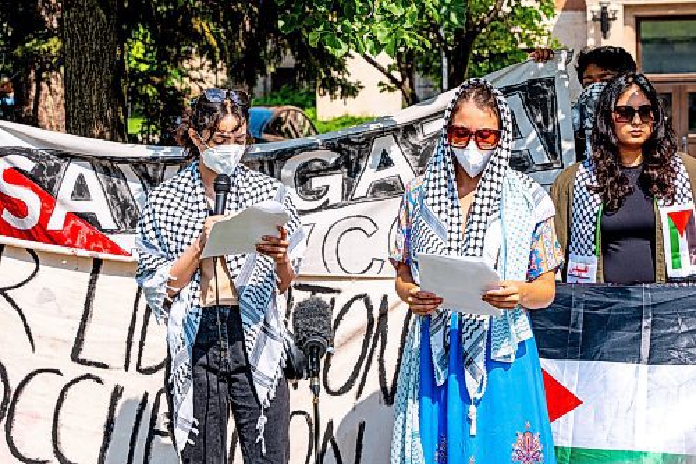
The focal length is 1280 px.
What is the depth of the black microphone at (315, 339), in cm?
493.4
